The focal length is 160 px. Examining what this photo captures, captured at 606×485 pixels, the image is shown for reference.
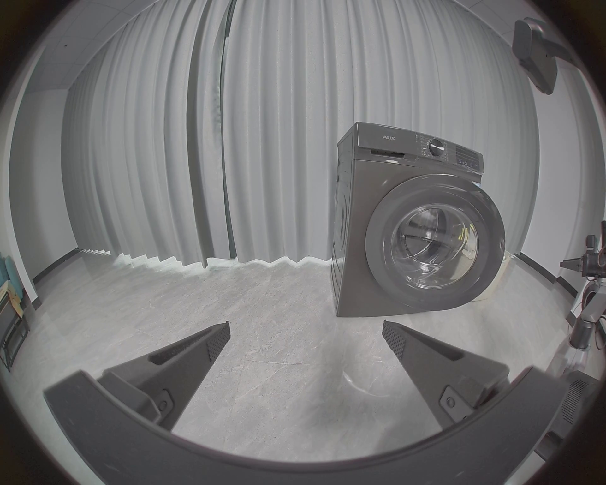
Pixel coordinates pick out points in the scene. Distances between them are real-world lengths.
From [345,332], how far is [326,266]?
597 millimetres

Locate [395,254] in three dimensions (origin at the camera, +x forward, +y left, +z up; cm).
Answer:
(57.9, -36.3, -4.9)

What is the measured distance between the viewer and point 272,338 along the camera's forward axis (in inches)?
26.48

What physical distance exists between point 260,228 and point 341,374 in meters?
0.990

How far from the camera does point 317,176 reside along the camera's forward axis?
1.008 metres

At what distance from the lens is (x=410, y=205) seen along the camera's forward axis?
489mm

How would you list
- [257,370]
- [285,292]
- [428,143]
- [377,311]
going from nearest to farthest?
[428,143], [257,370], [377,311], [285,292]

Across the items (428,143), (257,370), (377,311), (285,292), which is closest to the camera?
(428,143)

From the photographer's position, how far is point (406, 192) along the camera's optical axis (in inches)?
18.80

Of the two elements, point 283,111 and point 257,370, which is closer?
point 257,370

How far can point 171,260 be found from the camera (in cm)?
126.6

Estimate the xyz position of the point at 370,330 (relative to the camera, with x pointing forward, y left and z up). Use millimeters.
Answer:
(696, -331, -426)

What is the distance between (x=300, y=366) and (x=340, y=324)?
288mm

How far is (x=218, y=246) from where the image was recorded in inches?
46.05

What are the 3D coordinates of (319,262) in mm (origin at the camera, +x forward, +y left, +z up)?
(1287, -144, -163)

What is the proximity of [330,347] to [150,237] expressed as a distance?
1.440 m

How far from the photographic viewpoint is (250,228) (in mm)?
1173

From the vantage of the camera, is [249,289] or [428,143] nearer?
[428,143]

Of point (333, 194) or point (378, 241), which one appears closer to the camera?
point (378, 241)

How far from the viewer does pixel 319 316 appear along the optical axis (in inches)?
31.20

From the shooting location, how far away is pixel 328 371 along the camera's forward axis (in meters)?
0.527

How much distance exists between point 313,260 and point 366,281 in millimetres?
667

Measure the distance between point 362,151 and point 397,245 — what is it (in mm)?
363
